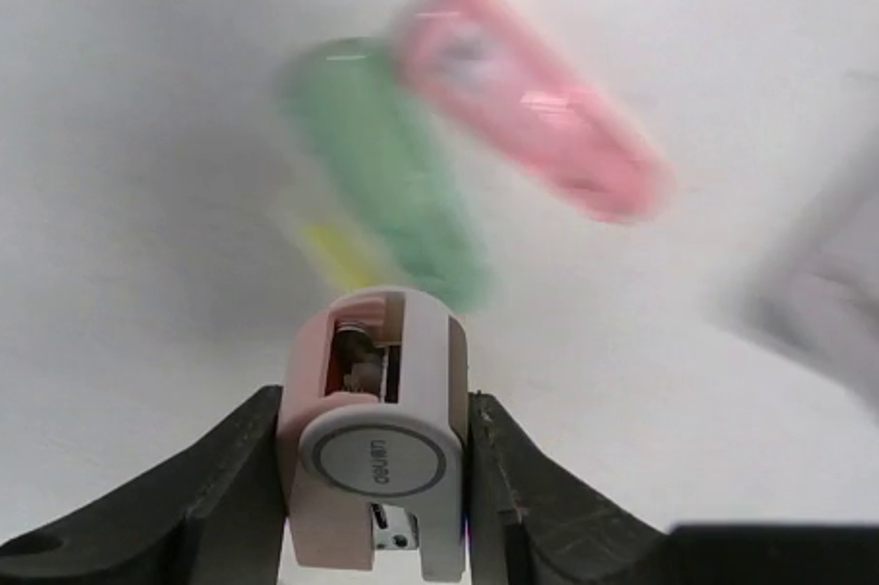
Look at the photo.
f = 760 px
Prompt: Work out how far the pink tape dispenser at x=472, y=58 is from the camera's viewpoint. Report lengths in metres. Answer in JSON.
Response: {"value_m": 0.193}

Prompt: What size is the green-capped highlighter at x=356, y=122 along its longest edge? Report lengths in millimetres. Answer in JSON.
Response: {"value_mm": 85}

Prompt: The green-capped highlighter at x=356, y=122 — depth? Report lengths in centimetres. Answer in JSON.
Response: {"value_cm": 18.9}

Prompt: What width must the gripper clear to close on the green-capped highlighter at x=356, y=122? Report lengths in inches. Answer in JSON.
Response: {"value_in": 1.1}

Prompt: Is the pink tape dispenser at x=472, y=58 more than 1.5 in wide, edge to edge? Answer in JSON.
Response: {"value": false}

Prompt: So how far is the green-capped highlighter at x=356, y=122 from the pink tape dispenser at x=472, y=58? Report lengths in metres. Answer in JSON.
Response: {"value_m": 0.034}

